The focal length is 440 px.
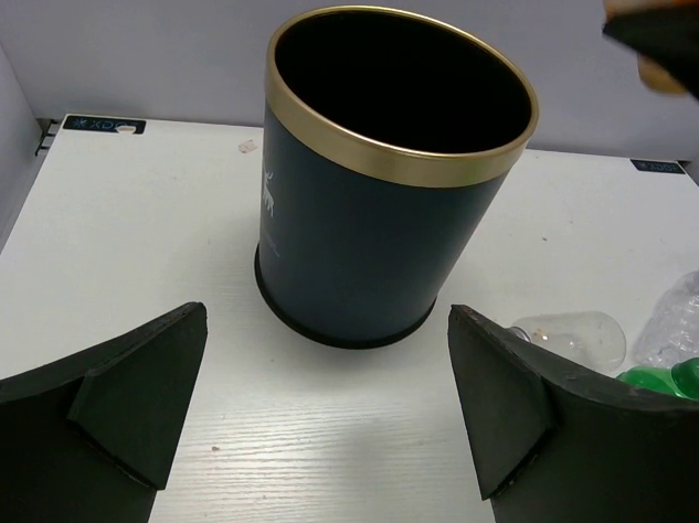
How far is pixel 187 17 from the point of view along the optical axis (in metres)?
0.553

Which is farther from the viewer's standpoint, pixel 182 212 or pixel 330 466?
pixel 182 212

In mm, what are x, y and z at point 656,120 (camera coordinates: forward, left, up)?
(787, -553, 254)

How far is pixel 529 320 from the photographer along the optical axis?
542 millimetres

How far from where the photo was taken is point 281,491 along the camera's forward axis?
1.252 feet

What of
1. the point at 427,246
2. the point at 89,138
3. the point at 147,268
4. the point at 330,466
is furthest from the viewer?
the point at 89,138

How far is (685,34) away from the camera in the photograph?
172 millimetres

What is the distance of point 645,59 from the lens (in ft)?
0.649

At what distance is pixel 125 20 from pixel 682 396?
0.725 m

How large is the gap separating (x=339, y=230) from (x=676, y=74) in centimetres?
22.2

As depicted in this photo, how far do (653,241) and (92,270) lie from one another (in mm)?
806

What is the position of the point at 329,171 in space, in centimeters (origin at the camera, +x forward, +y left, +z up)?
(30.6, 1.4, 6.3)

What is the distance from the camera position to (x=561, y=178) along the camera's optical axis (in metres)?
0.754

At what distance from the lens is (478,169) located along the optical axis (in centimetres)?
30.0

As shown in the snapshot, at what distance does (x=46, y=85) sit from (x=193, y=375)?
0.661 metres

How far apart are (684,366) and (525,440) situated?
365mm

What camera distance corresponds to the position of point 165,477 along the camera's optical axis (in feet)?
0.383

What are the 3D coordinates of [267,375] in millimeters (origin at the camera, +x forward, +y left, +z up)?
(445, 85, -118)

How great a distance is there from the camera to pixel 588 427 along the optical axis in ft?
0.211

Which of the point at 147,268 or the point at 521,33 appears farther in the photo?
the point at 521,33

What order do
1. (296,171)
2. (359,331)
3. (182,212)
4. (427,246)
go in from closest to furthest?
(296,171) → (427,246) → (359,331) → (182,212)

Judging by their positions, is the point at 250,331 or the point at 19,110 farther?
the point at 19,110

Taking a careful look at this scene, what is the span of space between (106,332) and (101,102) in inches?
14.93
